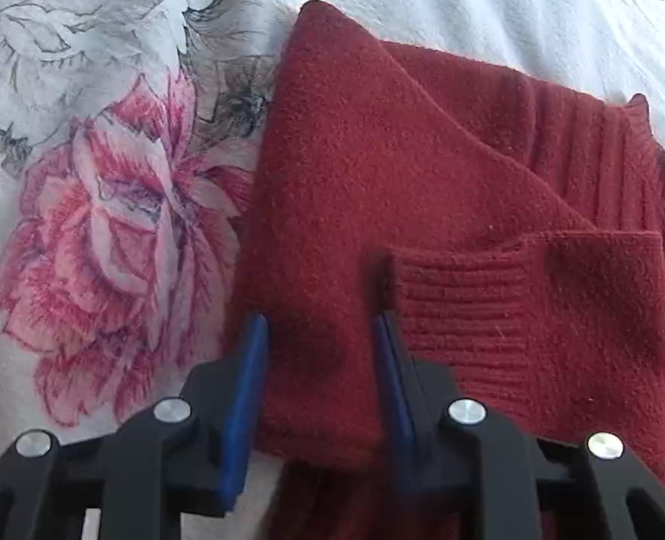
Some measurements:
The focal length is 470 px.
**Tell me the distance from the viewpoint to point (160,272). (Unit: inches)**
6 inches

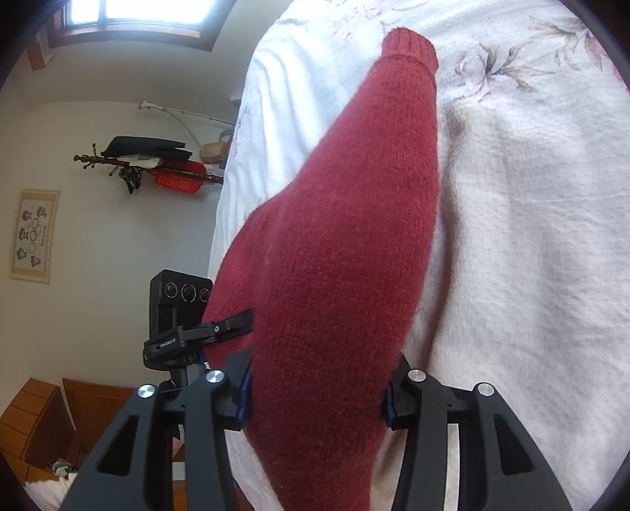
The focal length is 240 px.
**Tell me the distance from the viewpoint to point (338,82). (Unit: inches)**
11 inches

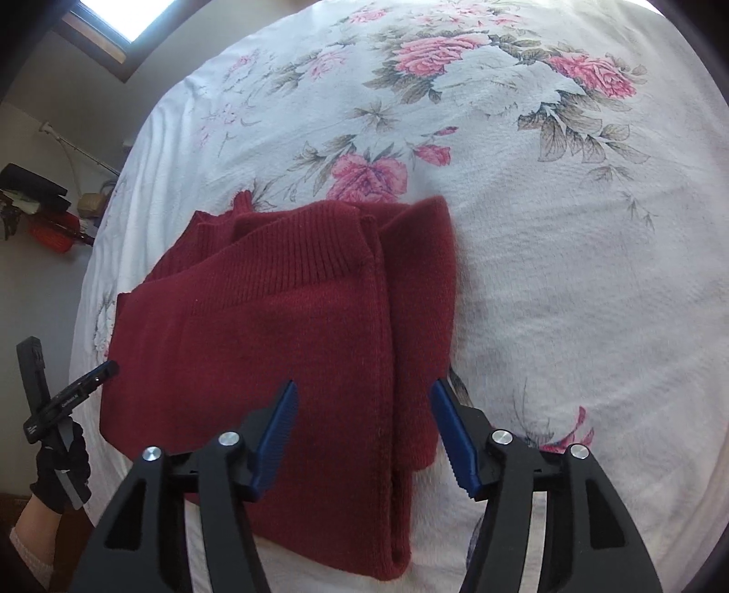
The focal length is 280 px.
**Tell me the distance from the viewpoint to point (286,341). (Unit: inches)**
8 inches

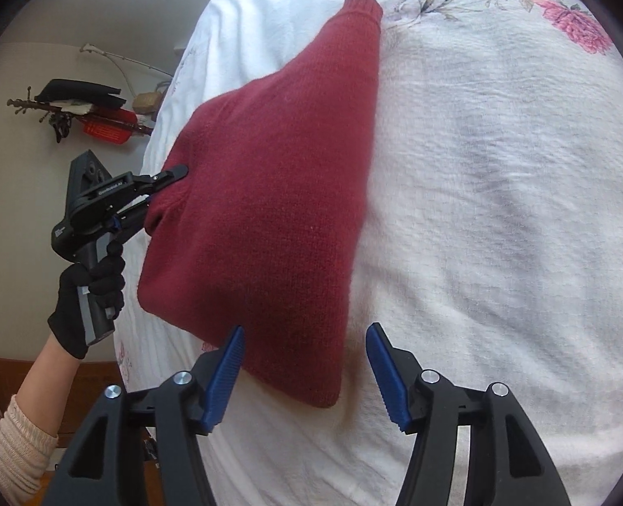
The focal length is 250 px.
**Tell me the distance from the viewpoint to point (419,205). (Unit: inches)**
5 inches

